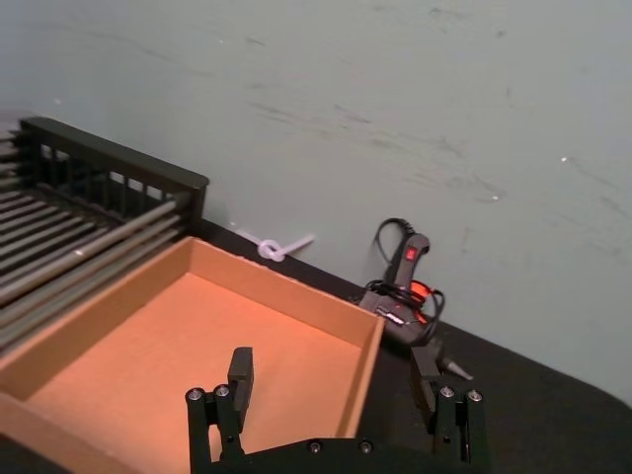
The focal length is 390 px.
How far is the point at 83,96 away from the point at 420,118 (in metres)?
0.427

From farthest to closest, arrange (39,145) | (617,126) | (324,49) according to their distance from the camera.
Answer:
(39,145) → (324,49) → (617,126)

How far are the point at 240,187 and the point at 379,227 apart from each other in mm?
171

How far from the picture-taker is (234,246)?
45.8 cm

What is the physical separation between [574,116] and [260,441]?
350 mm

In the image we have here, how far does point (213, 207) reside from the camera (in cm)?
48.6

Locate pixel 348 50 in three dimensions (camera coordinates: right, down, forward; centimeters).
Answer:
(2.8, -17.9, 36.1)

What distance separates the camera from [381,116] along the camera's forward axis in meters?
0.372

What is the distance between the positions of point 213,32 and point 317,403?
14.72 inches

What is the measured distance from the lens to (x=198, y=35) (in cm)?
40.9

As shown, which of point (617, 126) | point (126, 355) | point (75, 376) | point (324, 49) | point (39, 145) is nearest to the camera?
point (75, 376)

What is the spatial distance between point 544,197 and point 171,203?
0.334 m

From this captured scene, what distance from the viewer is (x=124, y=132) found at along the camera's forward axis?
1.619ft

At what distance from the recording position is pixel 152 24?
424 mm

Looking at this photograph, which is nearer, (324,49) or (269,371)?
(269,371)

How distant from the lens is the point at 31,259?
33.7 centimetres

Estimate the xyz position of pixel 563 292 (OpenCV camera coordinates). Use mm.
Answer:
(239, 49, 375)

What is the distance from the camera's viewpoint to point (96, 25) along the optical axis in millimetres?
450

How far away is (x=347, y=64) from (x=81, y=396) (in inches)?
13.52

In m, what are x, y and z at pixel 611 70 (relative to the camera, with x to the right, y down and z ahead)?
(0.228, -0.134, 0.299)

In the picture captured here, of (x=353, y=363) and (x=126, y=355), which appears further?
(x=353, y=363)

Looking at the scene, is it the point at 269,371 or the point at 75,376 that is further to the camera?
the point at 269,371

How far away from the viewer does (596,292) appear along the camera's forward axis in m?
0.365
